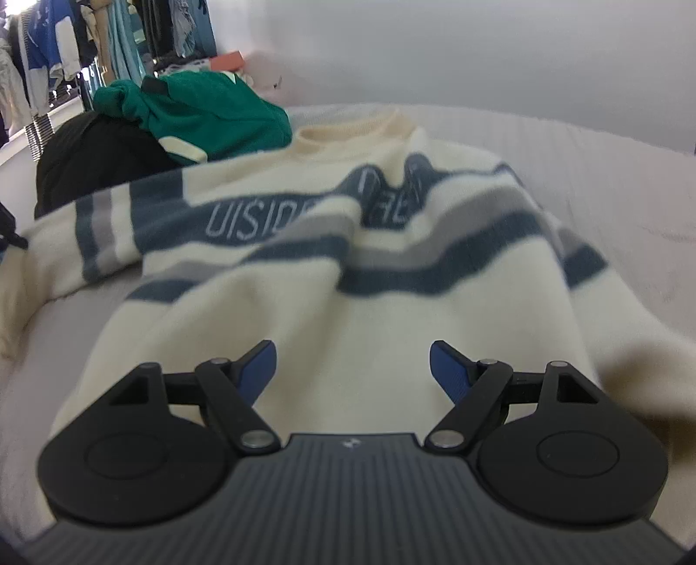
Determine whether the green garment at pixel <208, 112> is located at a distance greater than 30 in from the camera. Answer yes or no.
no
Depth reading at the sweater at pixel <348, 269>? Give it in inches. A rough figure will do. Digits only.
10
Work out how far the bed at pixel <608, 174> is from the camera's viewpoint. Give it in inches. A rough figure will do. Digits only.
14
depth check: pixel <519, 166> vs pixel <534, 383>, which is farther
pixel <519, 166>
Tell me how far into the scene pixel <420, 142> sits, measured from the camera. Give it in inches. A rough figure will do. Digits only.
17
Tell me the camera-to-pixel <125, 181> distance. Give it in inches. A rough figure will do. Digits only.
16
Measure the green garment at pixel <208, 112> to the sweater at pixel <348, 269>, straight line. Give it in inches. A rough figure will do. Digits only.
18
